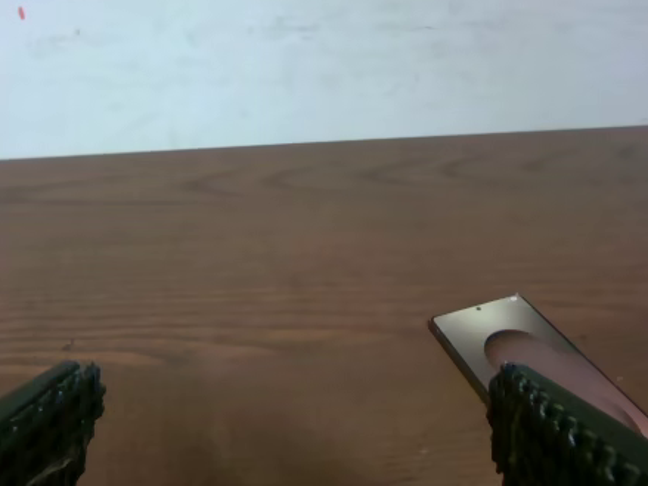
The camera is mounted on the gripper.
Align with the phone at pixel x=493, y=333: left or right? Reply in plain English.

Right, no doubt.

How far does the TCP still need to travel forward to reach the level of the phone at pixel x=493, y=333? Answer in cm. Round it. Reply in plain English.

Something like 19 cm.

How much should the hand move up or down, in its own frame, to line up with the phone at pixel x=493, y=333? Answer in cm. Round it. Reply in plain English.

It's 14 cm down.

